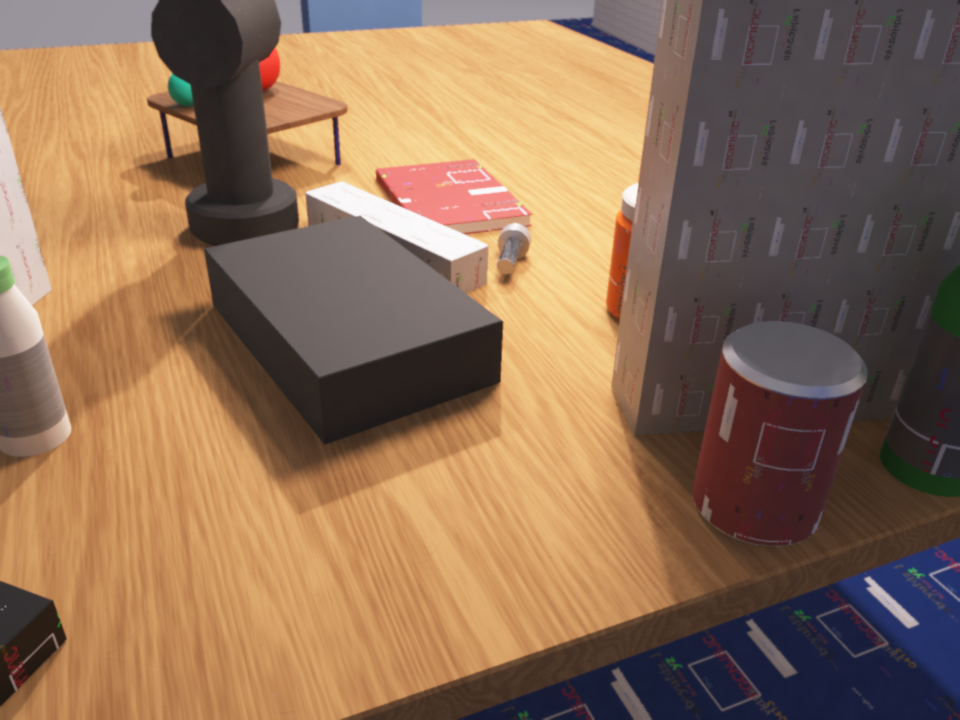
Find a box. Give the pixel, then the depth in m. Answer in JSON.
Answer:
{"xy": [353, 324], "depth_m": 0.569}

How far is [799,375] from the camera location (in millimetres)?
423

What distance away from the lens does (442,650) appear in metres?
0.408

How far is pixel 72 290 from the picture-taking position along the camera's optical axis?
71.1 centimetres

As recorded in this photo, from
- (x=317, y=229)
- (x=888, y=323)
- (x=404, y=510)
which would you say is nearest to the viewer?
(x=404, y=510)

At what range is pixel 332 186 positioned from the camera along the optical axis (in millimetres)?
828

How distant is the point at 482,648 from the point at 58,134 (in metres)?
0.947

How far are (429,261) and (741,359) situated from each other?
1.123ft

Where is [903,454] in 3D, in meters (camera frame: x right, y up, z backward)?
(0.263, -0.059, -0.518)

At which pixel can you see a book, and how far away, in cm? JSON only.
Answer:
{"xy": [453, 195], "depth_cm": 88.2}

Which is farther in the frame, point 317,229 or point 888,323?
point 317,229

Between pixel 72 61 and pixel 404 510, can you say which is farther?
pixel 72 61

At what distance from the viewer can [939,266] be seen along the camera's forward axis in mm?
518

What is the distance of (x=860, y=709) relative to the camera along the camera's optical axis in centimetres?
111.2

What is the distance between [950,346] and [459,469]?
29.5cm

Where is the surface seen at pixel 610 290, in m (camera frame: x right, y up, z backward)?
(0.107, 0.057, -0.685)

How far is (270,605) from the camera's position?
42.9 centimetres

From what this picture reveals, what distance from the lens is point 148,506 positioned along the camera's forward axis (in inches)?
19.24

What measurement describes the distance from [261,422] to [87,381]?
0.462 ft
